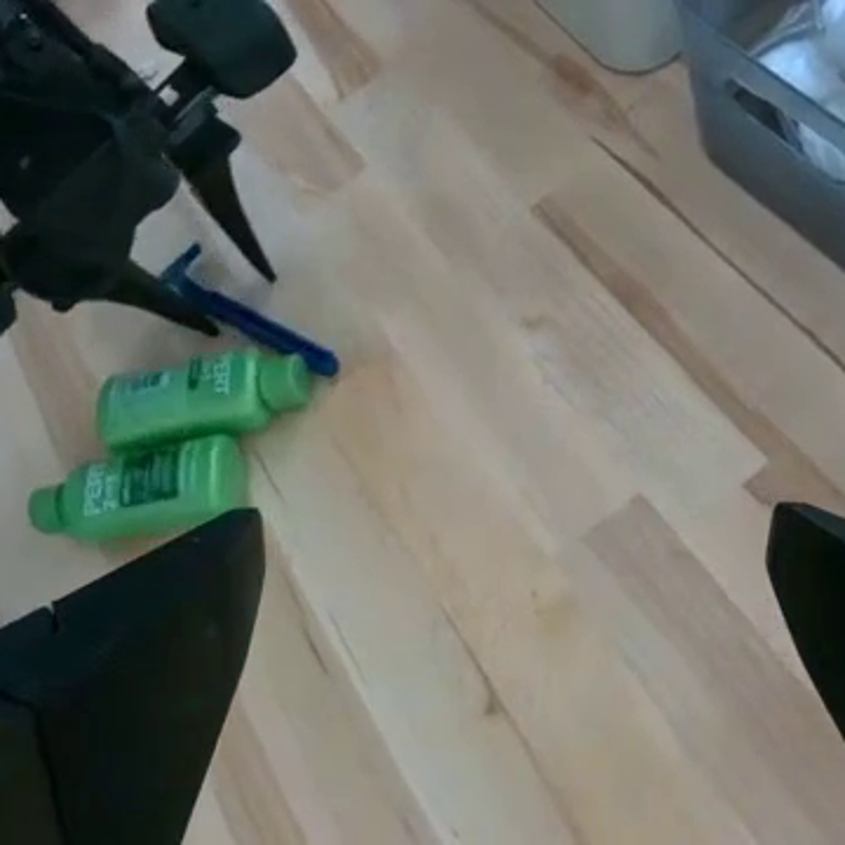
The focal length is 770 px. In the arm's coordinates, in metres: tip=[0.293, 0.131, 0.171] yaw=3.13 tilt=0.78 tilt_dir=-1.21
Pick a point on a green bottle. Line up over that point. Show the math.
Green bottle: at (153, 491)
Where the gripper would land: (666, 644)
Offset right in the picture ≈ -0.202 m
Offset up in the picture ≈ 0.063 m
Picture right, in the arm's axes = (cos(yaw), sin(yaw)) = (cos(3.13), sin(3.13)) = (-1.000, 0.012)
Picture up, in the arm's axes = (-sin(yaw), cos(yaw)) = (-0.012, -1.000)
Move = offset right × picture right + offset up × picture up = -0.202 × (-1.000, 0.012) + 0.063 × (-0.012, -1.000) = (0.201, -0.065) m
Goal = tip + move = (0.293, 0.131) + (0.201, -0.065) = (0.494, 0.066) m
Length of the move = √(0.201² + (-0.065)²) = 0.211 m
Lined up already (within 0.02 m)? 0.211 ≥ 0.02, so no
